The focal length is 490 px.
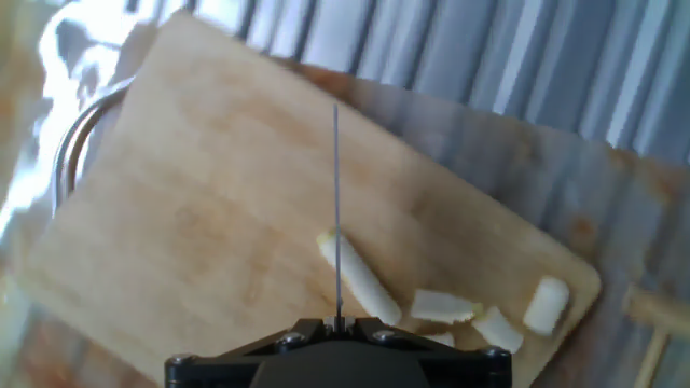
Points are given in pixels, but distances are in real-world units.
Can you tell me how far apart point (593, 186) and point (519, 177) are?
0.172 feet

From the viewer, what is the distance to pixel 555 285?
0.321 meters

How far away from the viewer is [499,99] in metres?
0.343

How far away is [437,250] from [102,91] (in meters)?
0.258

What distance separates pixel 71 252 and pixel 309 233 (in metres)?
0.164

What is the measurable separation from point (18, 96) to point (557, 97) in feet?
1.249

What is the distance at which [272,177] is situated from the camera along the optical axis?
33.0 cm

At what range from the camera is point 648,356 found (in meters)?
0.347

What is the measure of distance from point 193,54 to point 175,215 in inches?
4.28

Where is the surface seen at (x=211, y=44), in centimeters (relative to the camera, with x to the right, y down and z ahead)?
(-9.1, -9.7, 32.5)

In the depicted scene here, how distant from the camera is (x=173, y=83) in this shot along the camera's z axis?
32.7 cm

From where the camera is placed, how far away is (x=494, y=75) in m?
0.342

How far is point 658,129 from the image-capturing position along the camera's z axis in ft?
1.121

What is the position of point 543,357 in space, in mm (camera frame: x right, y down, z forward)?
(132, 113, 331)

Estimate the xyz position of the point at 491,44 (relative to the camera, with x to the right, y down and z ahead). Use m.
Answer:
(0.099, -0.101, 0.340)

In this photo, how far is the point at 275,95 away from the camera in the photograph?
1.070 ft

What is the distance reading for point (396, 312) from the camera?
329mm
